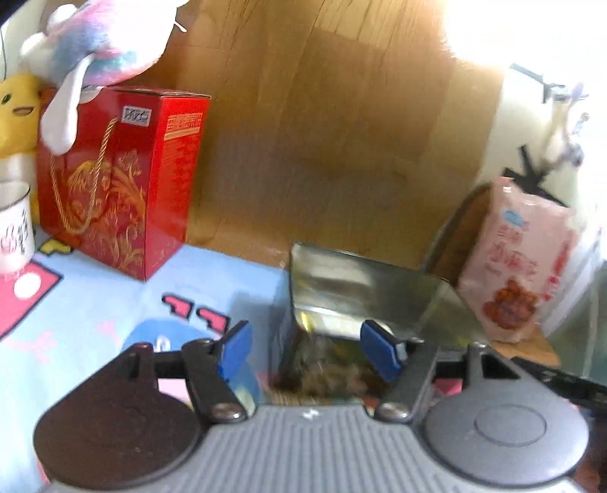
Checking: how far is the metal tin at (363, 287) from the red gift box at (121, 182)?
24.4 centimeters

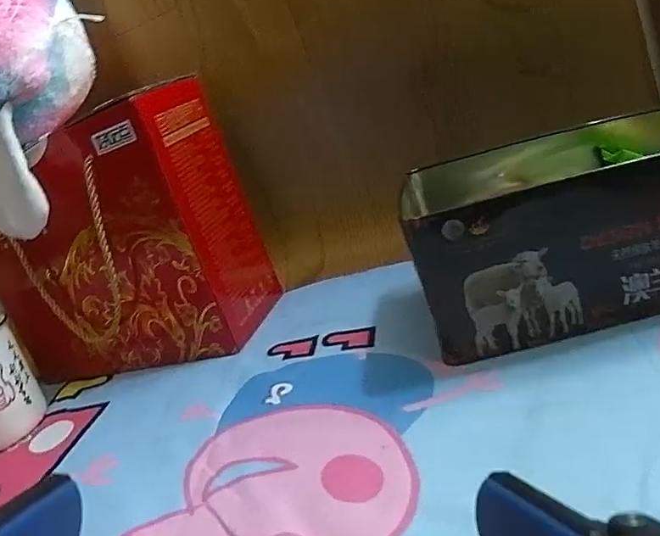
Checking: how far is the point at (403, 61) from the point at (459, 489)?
35.0 centimeters

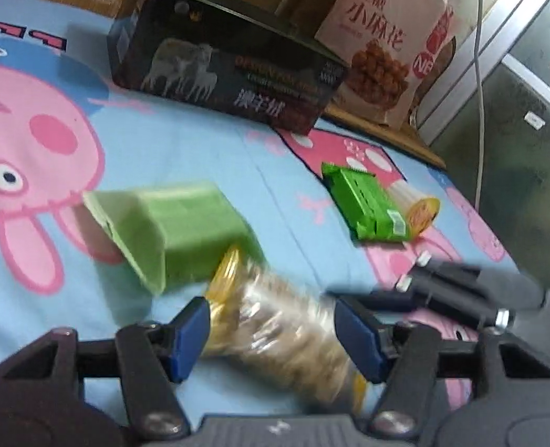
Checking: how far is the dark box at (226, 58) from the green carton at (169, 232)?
17.7 centimeters

